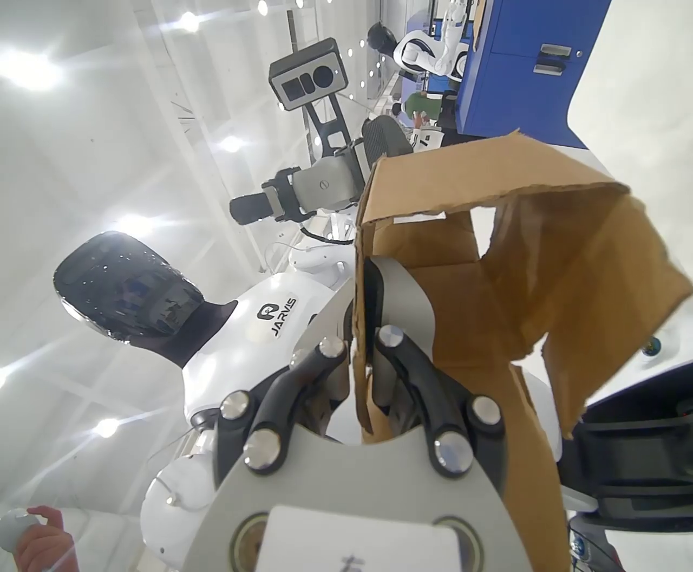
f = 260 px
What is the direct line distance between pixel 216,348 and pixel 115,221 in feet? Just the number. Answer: 11.9
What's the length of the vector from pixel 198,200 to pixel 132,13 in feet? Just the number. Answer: 7.2
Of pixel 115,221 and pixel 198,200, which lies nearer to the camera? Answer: pixel 115,221
